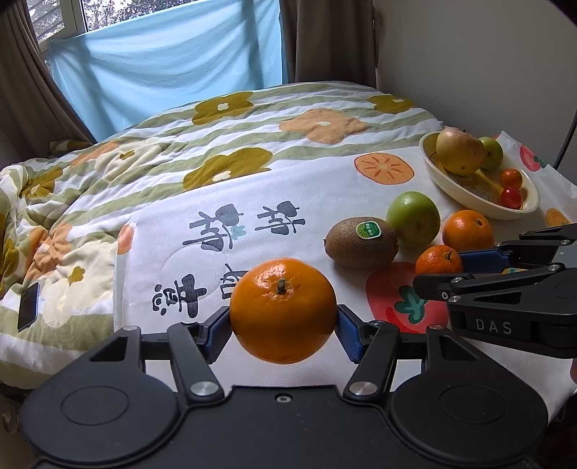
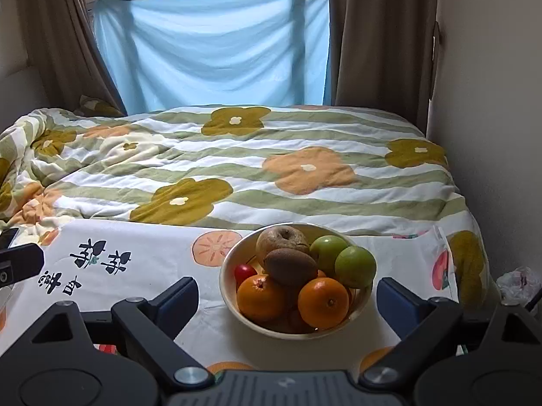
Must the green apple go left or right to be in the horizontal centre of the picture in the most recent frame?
left
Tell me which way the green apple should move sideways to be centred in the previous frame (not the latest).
left
